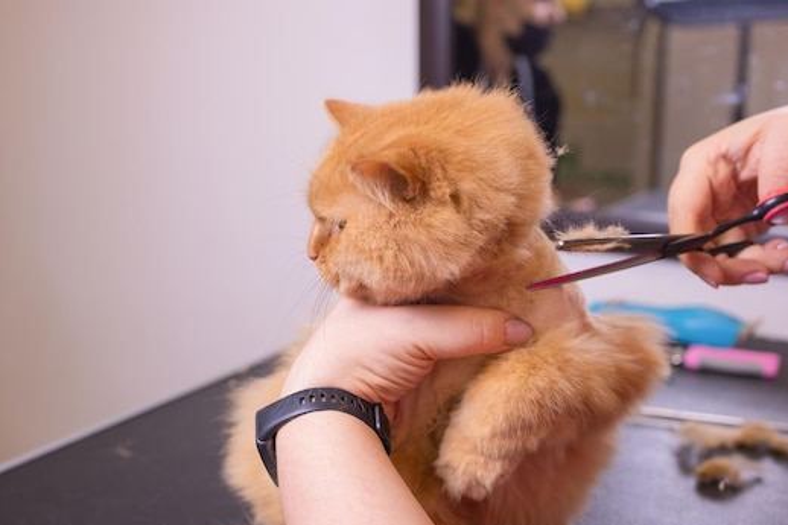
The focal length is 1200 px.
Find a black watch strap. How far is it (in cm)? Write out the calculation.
Pixel: (312, 405)
Edges: (256, 428), (381, 407)
Apparent size = √((381 - 256)² + (428 - 407)²) = 127 px
True size ≈ 6.2 cm
Distance = focal length × true size / apparent size = 1200 × 6.2 / 127 = 58.6 cm
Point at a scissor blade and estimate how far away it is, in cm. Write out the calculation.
Pixel: (598, 270)
Edges: (528, 288), (662, 254)
Apparent size = √((662 - 528)² + (288 - 254)²) = 138 px
True size ≈ 7.0 cm
Distance = focal length × true size / apparent size = 1200 × 7.0 / 138 = 60.9 cm
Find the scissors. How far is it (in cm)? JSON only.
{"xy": [677, 242], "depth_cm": 61.8}
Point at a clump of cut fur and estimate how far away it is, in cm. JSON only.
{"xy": [738, 437], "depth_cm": 83.3}
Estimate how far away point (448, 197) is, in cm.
55.8
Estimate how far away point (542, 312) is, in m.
0.60
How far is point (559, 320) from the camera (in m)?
0.61
